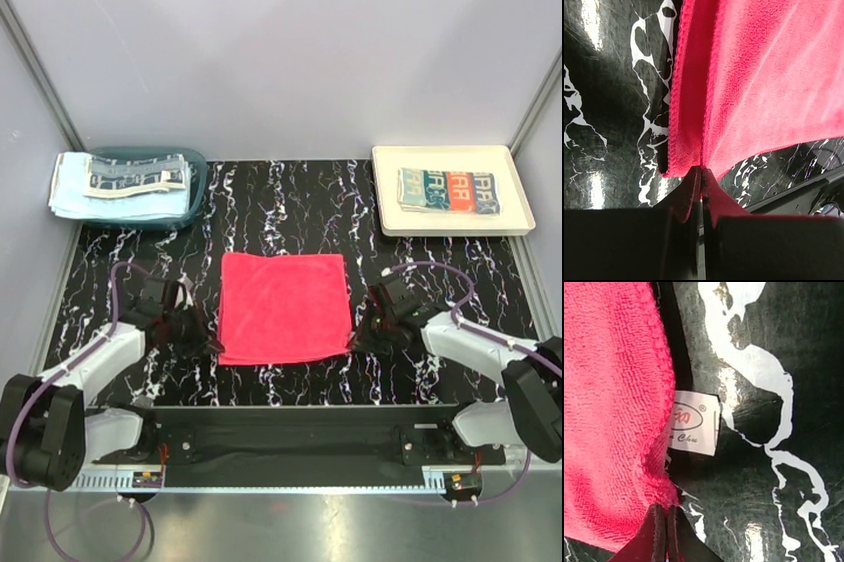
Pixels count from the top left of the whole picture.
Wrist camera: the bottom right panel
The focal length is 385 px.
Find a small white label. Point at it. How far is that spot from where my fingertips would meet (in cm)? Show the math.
Where the fingertips would meet: pixel (667, 516), depth ≈ 14.9 cm
Small white label: pixel (694, 423), depth ≈ 14.1 cm
Forward = object depth - fingertip depth = 14.1 - 14.9 = -0.8 cm
Right of the fingertips ≈ 1.0 cm
Down from the fingertips ≈ -3.5 cm
Total distance = √(forward² + right² + down²) = √((-0.8)² + 1.0² + (-3.5)²) = 3.7 cm
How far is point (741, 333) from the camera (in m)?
0.12
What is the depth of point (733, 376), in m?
0.12
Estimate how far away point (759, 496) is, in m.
0.14
